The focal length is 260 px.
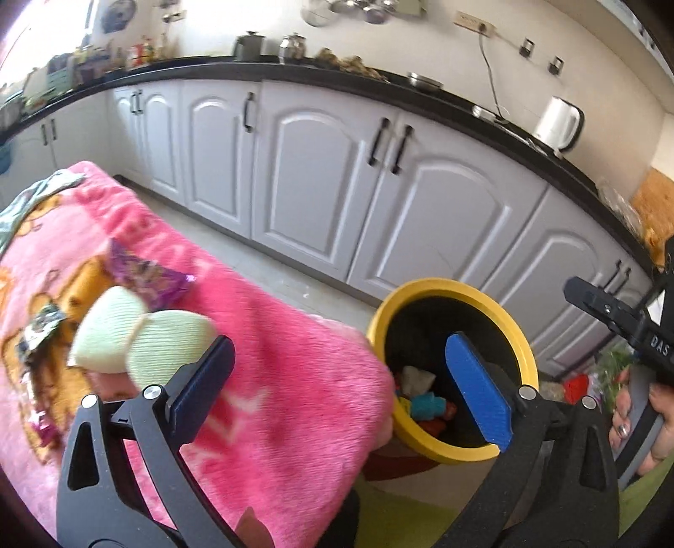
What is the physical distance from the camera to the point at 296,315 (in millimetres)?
229

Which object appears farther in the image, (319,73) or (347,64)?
(347,64)

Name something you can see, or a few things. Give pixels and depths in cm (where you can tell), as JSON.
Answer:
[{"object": "black counter", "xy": [337, 80], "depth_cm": 49.5}, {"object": "white kettle", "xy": [558, 122]}, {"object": "yellow-rimmed black bin", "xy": [512, 327], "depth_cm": 34.3}, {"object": "small printed wrapper", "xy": [40, 329]}, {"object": "pink blanket", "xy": [269, 371], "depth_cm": 18.1}, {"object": "purple wrapper", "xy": [147, 274], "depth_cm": 18.1}]

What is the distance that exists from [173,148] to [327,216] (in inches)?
29.61

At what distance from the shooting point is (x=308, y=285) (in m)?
0.993

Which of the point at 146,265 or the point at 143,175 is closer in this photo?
the point at 146,265

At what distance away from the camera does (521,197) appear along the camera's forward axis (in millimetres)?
490

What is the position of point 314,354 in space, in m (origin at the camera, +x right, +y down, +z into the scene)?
(-0.018, 0.071, 0.203)

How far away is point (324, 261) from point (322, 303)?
164 mm

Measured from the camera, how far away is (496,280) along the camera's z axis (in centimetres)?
64.9

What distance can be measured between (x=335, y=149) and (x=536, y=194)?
0.522 meters

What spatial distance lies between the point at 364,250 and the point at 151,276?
25.86 inches

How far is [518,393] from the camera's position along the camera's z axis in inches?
2.48

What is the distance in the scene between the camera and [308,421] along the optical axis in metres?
0.163

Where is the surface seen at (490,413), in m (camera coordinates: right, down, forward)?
(0.052, 0.050, 0.067)

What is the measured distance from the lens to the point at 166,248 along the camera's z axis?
0.247 m

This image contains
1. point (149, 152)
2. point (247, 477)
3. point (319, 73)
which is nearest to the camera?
point (247, 477)

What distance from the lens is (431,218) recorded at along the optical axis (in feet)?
2.086
